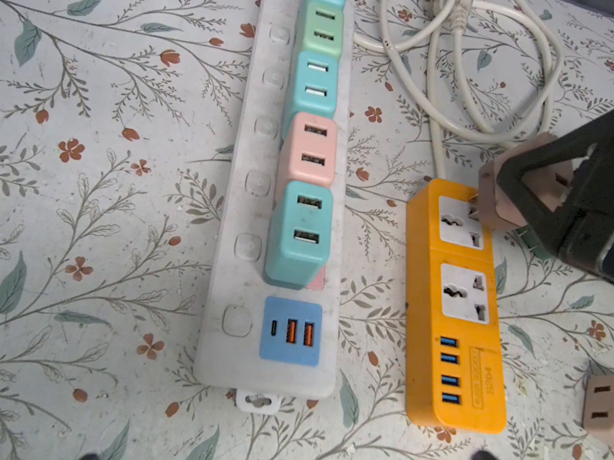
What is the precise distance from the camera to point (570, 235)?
15.5cm

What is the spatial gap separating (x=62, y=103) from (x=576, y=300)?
0.416m

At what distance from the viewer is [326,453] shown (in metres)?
0.209

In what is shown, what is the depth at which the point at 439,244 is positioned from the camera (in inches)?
10.00

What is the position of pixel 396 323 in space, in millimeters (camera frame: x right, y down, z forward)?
(62, 62, 256)

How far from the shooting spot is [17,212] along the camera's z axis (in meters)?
0.214

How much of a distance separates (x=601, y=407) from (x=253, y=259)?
26.1cm

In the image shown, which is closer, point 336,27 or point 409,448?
point 409,448

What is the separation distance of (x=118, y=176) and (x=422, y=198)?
213 millimetres

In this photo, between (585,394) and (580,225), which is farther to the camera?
(585,394)

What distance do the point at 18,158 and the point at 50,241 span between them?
5.9 centimetres

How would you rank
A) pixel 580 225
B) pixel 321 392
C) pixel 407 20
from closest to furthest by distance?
1. pixel 580 225
2. pixel 321 392
3. pixel 407 20

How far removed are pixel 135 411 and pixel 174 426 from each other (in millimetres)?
23

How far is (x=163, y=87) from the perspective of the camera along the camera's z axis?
281 mm

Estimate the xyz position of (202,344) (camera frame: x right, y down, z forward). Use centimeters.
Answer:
(-5.6, 5.7, 18.7)

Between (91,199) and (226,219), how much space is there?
9.2 cm

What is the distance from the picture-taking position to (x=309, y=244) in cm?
17.7

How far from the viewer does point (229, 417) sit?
20.2 centimetres

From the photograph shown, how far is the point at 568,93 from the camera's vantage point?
1.379 ft

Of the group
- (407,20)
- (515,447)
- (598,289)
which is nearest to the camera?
(515,447)

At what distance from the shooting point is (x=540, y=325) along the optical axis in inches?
11.39

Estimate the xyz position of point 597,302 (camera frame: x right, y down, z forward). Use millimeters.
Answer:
(239, 58, 314)
